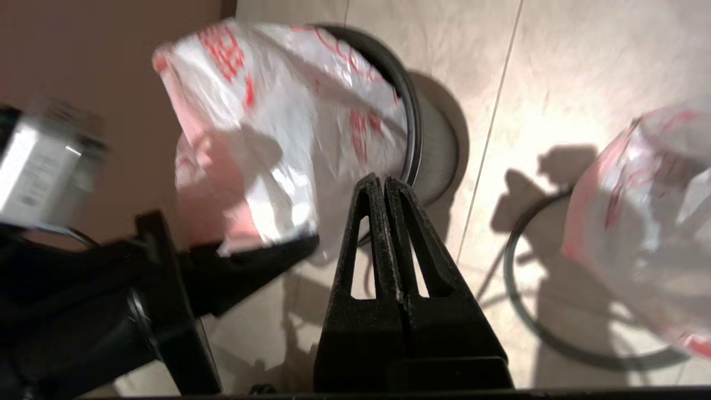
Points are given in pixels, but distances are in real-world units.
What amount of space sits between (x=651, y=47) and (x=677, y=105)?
13.1 cm

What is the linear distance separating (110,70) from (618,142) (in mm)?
795

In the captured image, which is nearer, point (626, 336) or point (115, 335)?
point (115, 335)

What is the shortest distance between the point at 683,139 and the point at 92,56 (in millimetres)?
801

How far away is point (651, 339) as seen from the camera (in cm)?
46.7

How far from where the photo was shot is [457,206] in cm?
58.4

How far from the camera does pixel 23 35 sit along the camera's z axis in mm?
518

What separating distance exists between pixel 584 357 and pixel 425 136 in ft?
1.329

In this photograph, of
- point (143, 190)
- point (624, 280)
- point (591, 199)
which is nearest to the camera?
point (624, 280)

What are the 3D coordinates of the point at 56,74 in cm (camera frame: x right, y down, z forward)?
(-47.3, -20.1, 56.0)

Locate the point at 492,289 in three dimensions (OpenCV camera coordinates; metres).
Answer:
(0.215, 0.139, 0.564)

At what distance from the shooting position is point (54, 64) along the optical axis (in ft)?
1.824

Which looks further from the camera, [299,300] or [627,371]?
[299,300]

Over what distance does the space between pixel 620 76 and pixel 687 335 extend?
0.370 metres

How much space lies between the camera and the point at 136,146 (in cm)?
69.8

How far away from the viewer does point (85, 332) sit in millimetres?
150

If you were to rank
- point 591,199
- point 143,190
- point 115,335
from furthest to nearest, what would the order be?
point 143,190, point 591,199, point 115,335

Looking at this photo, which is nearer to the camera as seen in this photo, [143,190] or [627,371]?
[627,371]

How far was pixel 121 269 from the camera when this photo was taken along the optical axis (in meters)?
0.163

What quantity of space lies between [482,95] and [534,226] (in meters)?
0.214

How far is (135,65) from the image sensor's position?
653 mm

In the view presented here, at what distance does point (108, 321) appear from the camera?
15.3cm

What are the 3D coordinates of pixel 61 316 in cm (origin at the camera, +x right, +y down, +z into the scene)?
(-12.4, 4.9, 14.9)
